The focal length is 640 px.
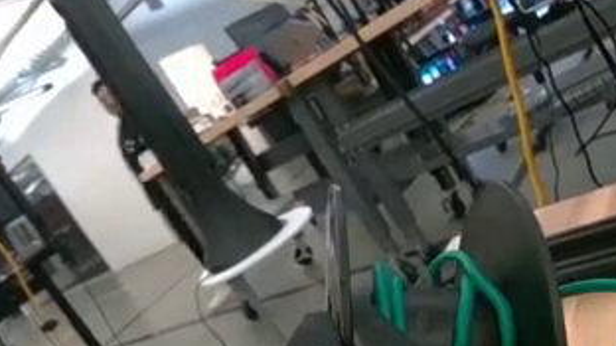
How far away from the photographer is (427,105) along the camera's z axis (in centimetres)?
223.6

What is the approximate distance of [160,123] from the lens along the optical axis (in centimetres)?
175.2

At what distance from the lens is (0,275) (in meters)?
2.356

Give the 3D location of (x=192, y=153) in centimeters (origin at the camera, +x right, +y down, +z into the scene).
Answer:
(-32.1, -5.2, 177.2)

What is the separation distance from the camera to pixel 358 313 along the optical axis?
0.100 meters

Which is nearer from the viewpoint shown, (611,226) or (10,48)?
(611,226)

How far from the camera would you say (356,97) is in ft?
8.508

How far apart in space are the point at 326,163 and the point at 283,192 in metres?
1.065

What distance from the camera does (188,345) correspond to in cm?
348.4

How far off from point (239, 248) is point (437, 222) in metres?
1.388

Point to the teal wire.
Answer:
(461, 329)

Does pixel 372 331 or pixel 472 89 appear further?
pixel 472 89

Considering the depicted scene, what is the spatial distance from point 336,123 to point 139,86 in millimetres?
935

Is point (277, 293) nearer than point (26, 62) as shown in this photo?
Yes

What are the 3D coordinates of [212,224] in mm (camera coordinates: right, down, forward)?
(-268, 145, 1775)

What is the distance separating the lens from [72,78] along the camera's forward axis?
17.501ft

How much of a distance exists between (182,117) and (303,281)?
174.2 centimetres

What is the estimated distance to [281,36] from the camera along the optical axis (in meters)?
2.747
